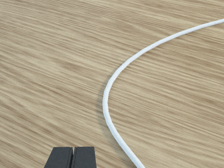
| the surface at (115,30) observed depth (centimeters) | 33.3 |
| greater camera distance (the surface at (16,121), the surface at (35,62)) | surface at (35,62) |
| distance to the surface at (29,32) minus distance to the surface at (67,122) (centimeters) | 10.3 |
| closer to camera (the surface at (132,37) vs the surface at (202,77)) | surface at (202,77) |
